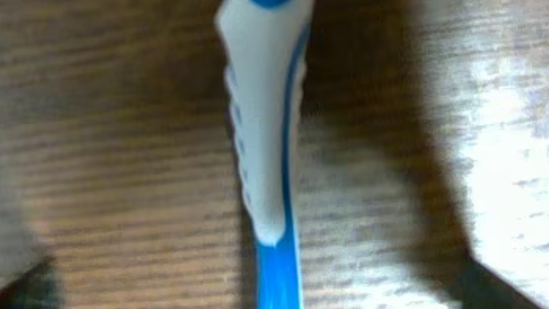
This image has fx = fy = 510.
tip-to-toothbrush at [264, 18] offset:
Right 0.3 centimeters, up 5.3 centimeters and back 0.4 centimeters
